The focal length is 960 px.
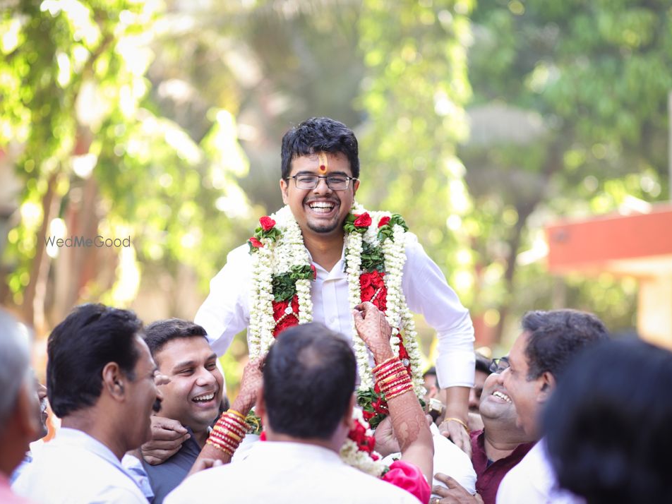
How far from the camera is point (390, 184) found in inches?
592

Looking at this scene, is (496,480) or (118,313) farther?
(496,480)

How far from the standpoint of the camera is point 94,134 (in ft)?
30.0

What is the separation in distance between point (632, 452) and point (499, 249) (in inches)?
941

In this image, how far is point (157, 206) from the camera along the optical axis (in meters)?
11.8

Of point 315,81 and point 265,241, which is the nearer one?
point 265,241

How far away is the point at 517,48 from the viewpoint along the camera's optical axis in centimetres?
2165

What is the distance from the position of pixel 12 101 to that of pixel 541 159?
51.4 ft

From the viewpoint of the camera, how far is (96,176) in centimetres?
957

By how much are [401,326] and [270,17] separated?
531 inches

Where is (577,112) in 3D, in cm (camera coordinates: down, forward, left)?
(-300, 2073, -519)

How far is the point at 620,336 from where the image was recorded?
2.26 m

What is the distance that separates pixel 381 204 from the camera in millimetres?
14911

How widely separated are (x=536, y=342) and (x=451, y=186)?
37.3ft

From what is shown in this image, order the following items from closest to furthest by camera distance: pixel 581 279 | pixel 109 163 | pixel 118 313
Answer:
pixel 118 313 → pixel 109 163 → pixel 581 279

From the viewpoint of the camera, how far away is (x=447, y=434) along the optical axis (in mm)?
4287

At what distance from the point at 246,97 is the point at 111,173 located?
12.3 metres

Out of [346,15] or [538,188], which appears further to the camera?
[538,188]

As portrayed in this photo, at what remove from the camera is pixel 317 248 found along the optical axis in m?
4.43

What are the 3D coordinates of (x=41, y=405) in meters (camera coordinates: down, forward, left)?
(0.63, 3.98, 1.21)

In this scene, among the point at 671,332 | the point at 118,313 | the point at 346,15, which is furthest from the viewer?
the point at 346,15

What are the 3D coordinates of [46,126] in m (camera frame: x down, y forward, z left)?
(-1.07, 8.28, 2.48)

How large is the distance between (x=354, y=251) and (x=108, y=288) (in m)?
7.79
